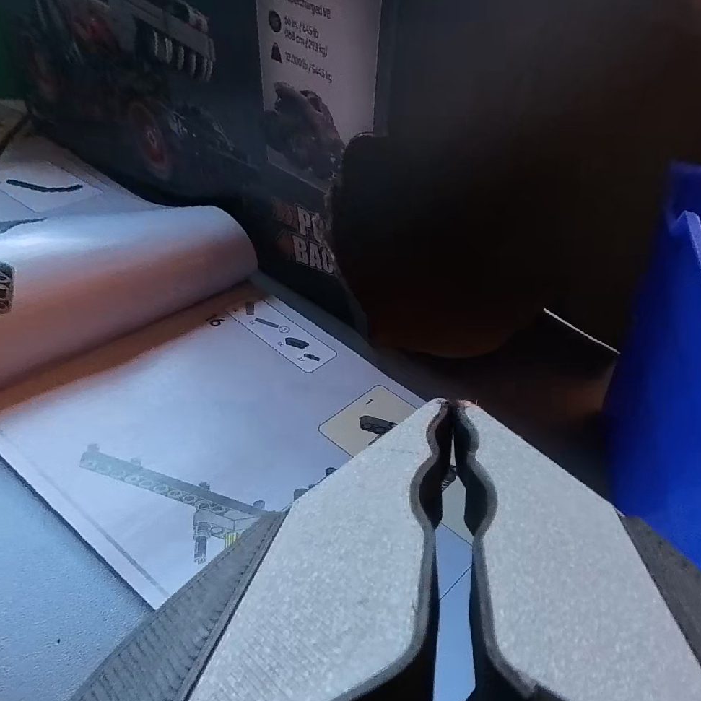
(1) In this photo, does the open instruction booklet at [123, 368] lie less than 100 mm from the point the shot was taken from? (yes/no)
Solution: no
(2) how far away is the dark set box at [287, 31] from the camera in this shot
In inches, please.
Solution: Estimated at 9.0 in.
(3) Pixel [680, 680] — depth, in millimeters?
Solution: Its depth is about 57 mm.
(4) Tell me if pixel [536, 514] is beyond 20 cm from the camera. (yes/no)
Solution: no
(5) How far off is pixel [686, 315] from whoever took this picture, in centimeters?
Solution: Close to 15.2 cm.
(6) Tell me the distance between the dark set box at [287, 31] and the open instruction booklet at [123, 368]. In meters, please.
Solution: Roughly 0.136 m.
